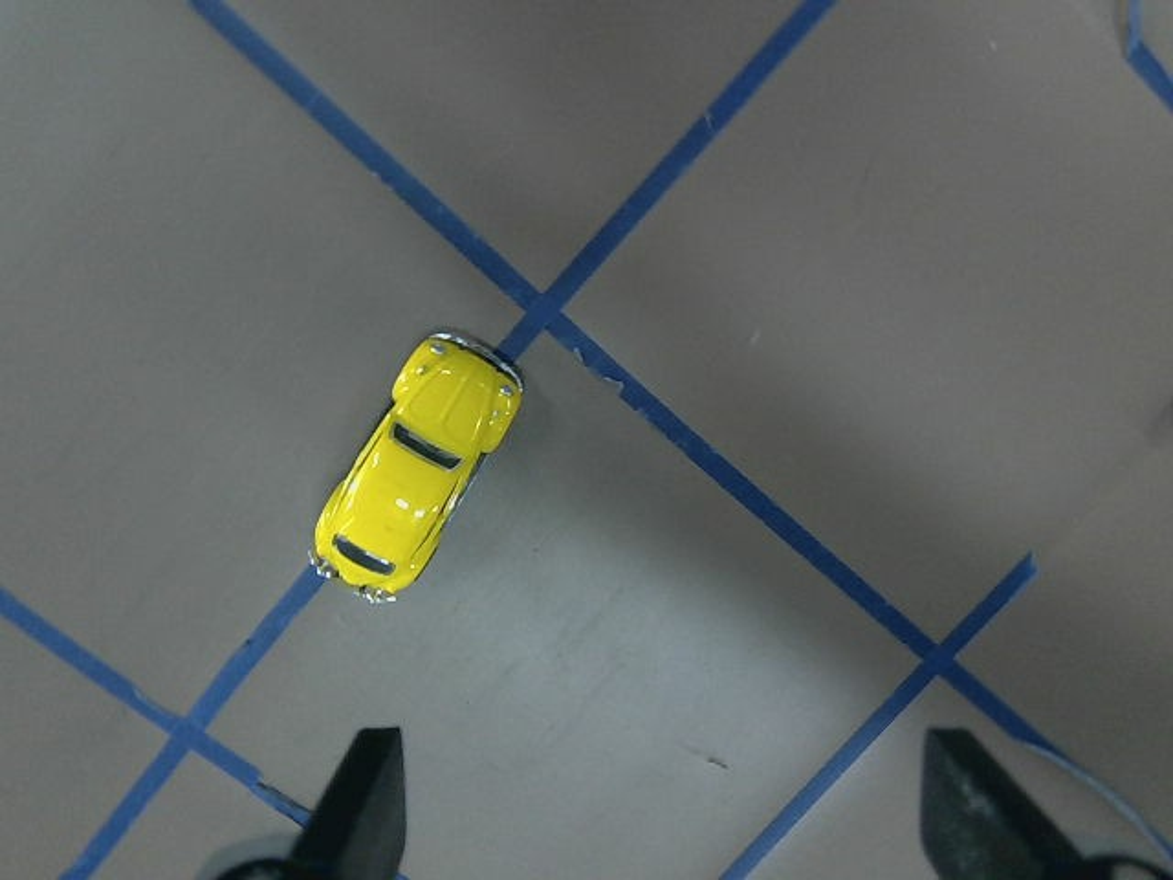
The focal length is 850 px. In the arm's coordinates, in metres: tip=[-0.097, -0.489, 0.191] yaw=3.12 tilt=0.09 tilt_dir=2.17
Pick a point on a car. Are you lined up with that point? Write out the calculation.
Car: pixel (459, 393)
Spot straight below the gripper: (597, 499)
Error right in the image ≈ -0.053 m
Error up in the image ≈ 0.049 m
Image right, in the arm's axes = (cos(yaw), sin(yaw)) = (cos(3.12), sin(3.12)) = (-1.000, 0.022)
Image up, in the arm's axes = (-sin(yaw), cos(yaw)) = (-0.022, -1.000)
Move = error right * image right + error up * image up = -0.053 * (-1.000, 0.022) + 0.049 * (-0.022, -1.000) = (0.052, -0.050) m
Goal = tip + move = (-0.097, -0.489) + (0.052, -0.050) = (-0.045, -0.539) m
Distance to move = sqrt(0.052^2 + (-0.050)^2) = 0.072 m
Lined up (within 0.02 m)? 0.072 >= 0.02, so no
